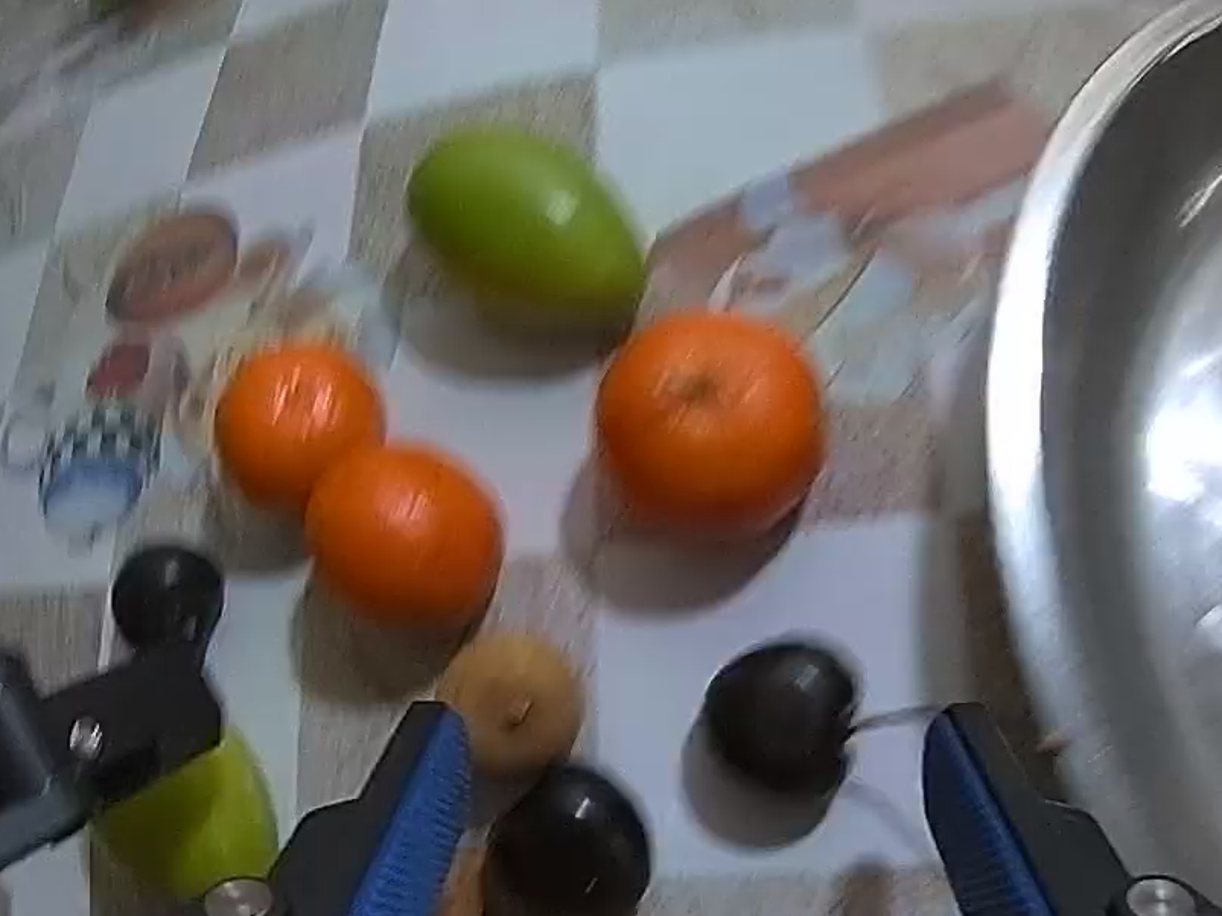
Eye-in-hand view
If this photo were rotated a full 360 degrees, would the brown fruit near (515, 699) end up to the right or left of the dark stemmed fruit near (778, 711)? -> left
If a robot wrongly reported which side of the brown fruit near (515, 699) the dark stemmed fruit near (778, 711) is on, what did it report, right or left? -> left
